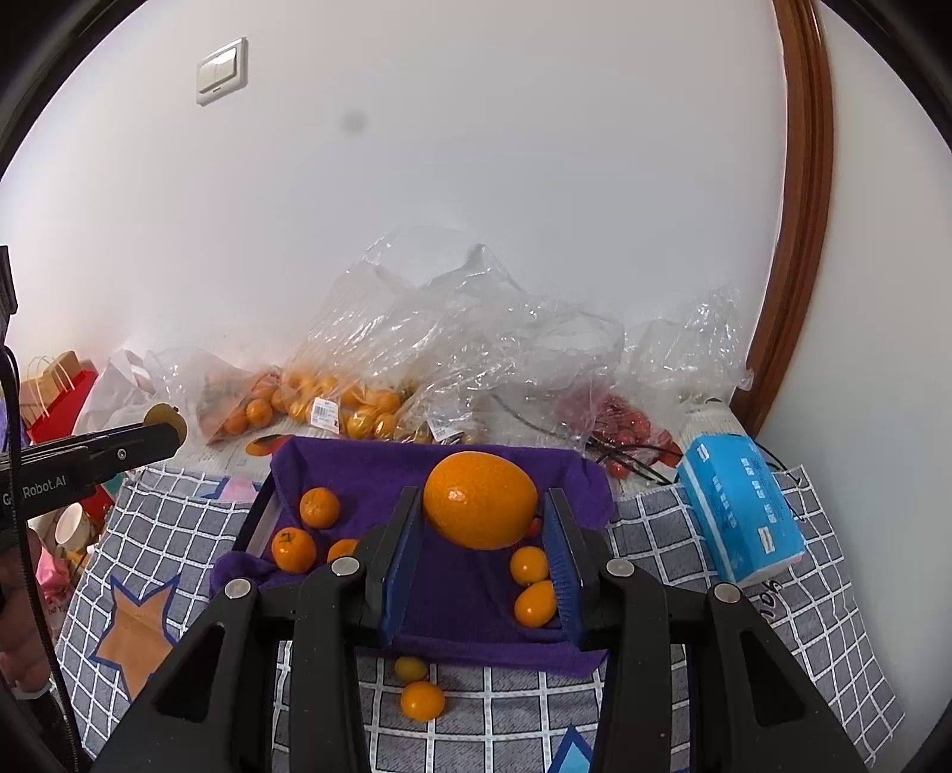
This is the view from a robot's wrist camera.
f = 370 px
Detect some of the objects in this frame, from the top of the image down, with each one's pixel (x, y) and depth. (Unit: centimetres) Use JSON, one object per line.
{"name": "clear plastic bag", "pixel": [428, 336], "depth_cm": 41.2}
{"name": "blue tissue pack", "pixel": [751, 534], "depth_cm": 23.7}
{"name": "purple towel", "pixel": [459, 610], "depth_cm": 26.7}
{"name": "small yellow fruit", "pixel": [409, 669], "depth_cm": 21.2}

